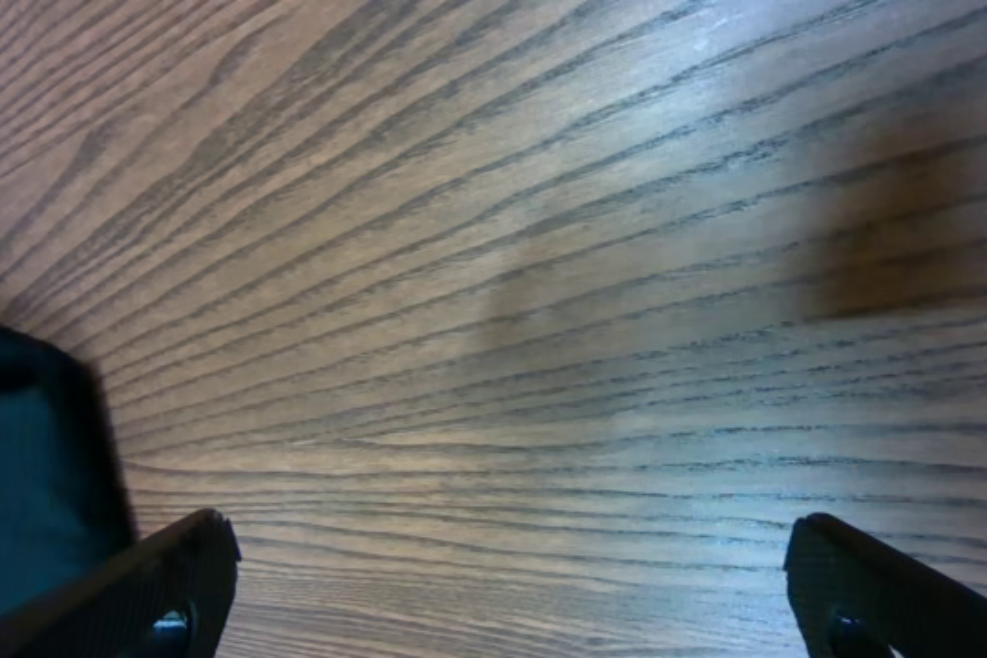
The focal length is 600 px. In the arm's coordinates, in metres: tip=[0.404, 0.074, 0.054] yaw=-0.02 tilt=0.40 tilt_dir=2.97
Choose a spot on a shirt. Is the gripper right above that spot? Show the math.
Shirt: at (4, 465)
Spot straight below the gripper: (606, 384)
Error right in the image ≈ -0.255 m
Error up in the image ≈ -0.082 m
Image right, in the arm's axes = (cos(yaw), sin(yaw)) = (cos(-0.02), sin(-0.02)) = (1.000, -0.020)
Image up, in the arm's axes = (-sin(yaw), cos(yaw)) = (0.020, 1.000)
Move = error right × image right + error up × image up = -0.255 × (1.000, -0.020) + (-0.082) × (0.020, 1.000) = (-0.257, -0.077) m
Target = tip + move = (0.404, 0.074) + (-0.257, -0.077) = (0.147, -0.003) m
Distance to move = √((-0.257)² + (-0.077)²) = 0.268 m
Lined up (within 0.02 m)? 0.268 ≥ 0.02, so no
